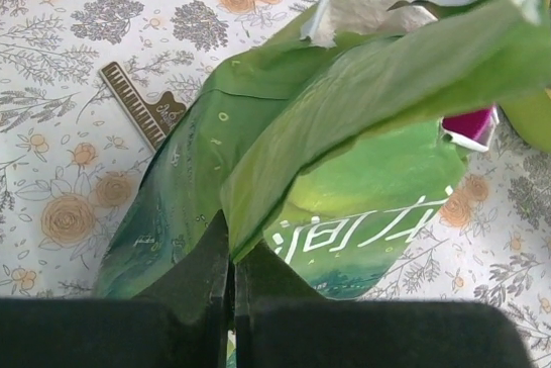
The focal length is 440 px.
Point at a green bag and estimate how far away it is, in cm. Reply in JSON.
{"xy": [309, 147], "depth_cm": 11.5}
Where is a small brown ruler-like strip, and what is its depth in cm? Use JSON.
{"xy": [157, 116], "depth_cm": 38.7}
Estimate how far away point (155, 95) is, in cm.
39.6
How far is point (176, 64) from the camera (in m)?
0.415
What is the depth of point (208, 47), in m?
0.434
